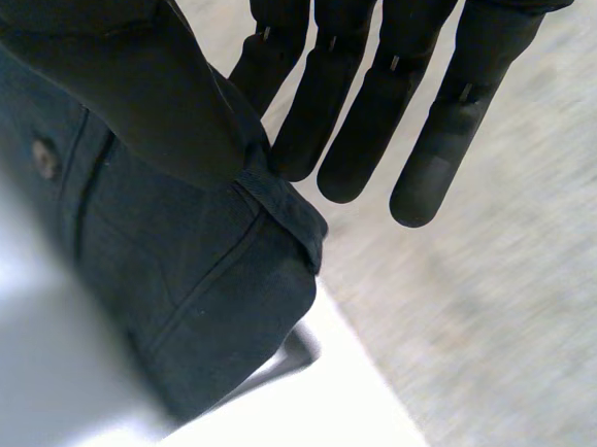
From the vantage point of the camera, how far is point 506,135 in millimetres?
522

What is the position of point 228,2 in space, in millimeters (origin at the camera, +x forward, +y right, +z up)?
(630, -111, 351)

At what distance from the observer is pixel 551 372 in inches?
20.41

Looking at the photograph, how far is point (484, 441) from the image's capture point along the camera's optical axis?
546mm

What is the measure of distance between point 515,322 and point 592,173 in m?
0.207

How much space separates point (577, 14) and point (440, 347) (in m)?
0.453

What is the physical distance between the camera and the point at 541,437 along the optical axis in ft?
1.722

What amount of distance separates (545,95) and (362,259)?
0.313 metres

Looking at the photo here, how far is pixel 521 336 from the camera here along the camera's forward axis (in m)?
0.527

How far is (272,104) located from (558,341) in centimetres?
50.2

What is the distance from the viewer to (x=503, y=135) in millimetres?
523

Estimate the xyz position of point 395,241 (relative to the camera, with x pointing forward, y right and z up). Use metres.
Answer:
(0.569, 0.134, -0.025)

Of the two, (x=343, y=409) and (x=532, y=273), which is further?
(x=532, y=273)

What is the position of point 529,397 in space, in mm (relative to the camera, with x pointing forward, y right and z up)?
(527, 295, -222)

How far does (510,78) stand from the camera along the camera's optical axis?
1.699 feet

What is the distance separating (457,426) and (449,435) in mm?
17

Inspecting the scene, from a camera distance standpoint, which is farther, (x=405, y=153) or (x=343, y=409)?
(x=405, y=153)

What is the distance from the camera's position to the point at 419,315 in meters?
0.564

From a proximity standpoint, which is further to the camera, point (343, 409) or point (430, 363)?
point (430, 363)

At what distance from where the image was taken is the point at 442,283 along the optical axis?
1.814 ft

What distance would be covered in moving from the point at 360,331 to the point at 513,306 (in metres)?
0.204
